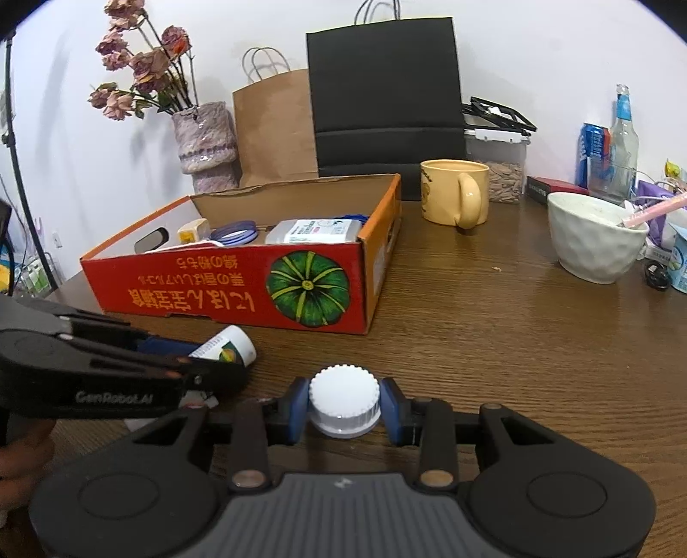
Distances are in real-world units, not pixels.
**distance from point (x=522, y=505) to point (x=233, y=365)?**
Approximately 168 mm.

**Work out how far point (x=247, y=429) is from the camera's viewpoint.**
Looks like 76 mm.

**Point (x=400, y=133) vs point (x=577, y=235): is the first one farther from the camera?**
yes

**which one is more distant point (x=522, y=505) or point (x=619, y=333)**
That's point (x=619, y=333).

